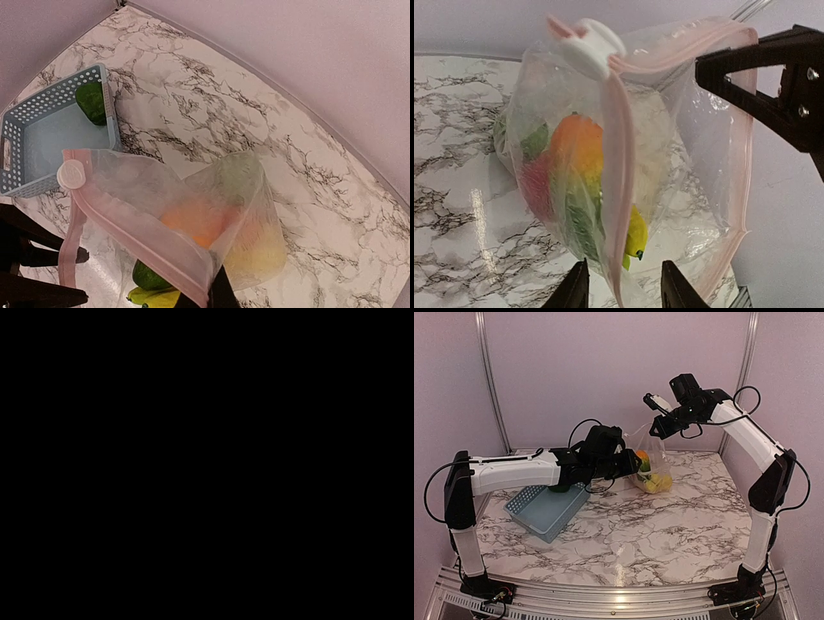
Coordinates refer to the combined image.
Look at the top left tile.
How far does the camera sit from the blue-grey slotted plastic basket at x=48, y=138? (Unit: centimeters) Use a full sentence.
The distance between the lens and the blue-grey slotted plastic basket at x=48, y=138 is 43.5 centimeters.
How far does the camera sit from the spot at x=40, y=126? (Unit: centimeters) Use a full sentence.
The distance between the lens and the spot at x=40, y=126 is 44.7 centimeters.
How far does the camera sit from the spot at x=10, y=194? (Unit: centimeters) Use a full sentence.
The distance between the lens and the spot at x=10, y=194 is 32.3 centimeters.
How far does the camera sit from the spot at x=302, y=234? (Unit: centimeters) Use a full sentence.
The distance between the lens and the spot at x=302, y=234 is 35.2 centimeters.
